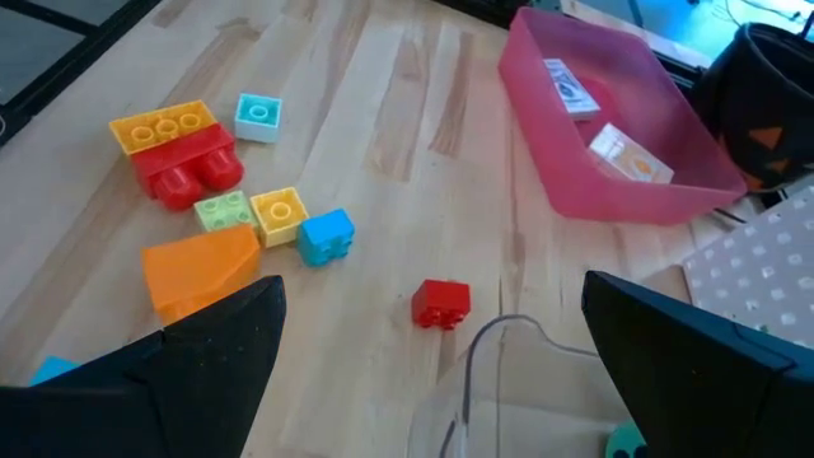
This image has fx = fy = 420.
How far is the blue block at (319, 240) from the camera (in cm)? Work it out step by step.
Actual size ~ 4.1 cm
Edge pixels: (298, 248), (354, 229)
Apparent size = sqrt((354 - 298)**2 + (248 - 229)**2) = 59 px
Distance from the camera = focal length * actual size / apparent size = 420 * 4.1 / 59 = 29.2 cm
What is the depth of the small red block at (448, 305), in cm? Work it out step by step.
Actual size ~ 3.9 cm
Edge pixels: (412, 301), (469, 308)
Apparent size = sqrt((469 - 412)**2 + (308 - 301)**2) = 57 px
Distance from the camera = focal length * actual size / apparent size = 420 * 3.9 / 57 = 28.7 cm
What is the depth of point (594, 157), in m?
0.43
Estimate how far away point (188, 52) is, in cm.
36.9
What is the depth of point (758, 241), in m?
0.33
